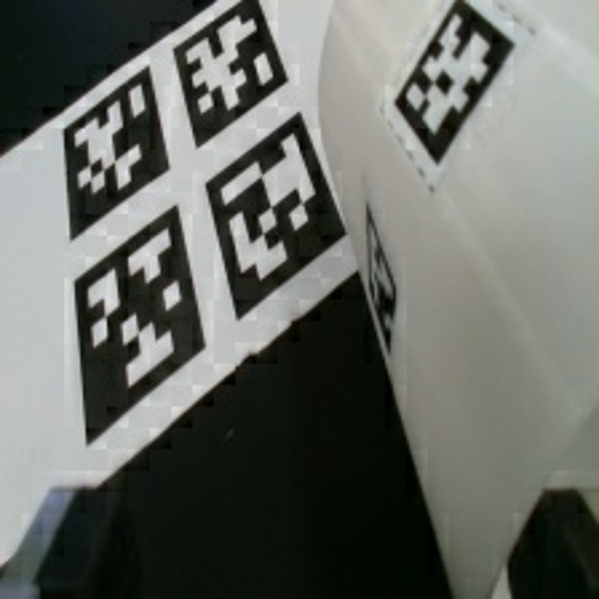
what is distance of point (x=199, y=121) to the camera
a: 0.21m
b: 0.03m
c: 0.06m
d: 0.11m
a
Order point (x=509, y=100) and point (x=12, y=450) by distance to the camera: which is closest?
a: point (x=509, y=100)
b: point (x=12, y=450)
a
Let me know the depth of point (x=308, y=316).
a: 0.16m
b: 0.05m
c: 0.09m
d: 0.03m
a
